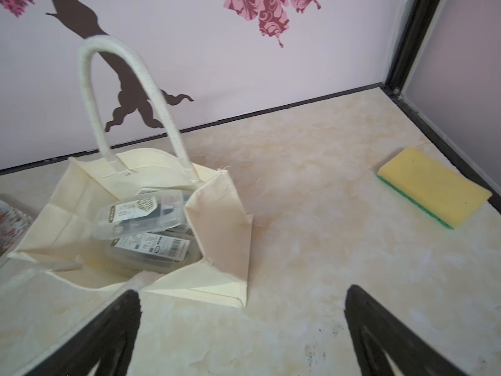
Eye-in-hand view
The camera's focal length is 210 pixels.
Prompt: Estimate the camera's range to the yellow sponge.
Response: Around 30.6 cm

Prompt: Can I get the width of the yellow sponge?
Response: Around 7.5 cm

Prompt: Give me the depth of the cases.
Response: Around 27.1 cm

